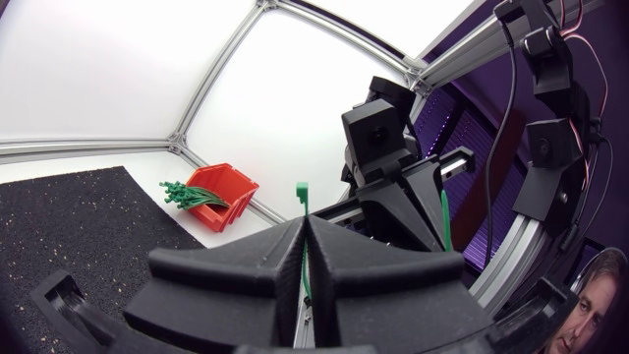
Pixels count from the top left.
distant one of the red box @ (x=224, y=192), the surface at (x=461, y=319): The red box @ (x=224, y=192)
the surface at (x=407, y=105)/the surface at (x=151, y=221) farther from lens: The surface at (x=151, y=221)
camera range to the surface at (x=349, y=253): 2.1 inches
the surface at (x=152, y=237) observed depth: 14.3 inches
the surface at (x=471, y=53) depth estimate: 15.5 inches
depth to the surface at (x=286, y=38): 31.1 inches
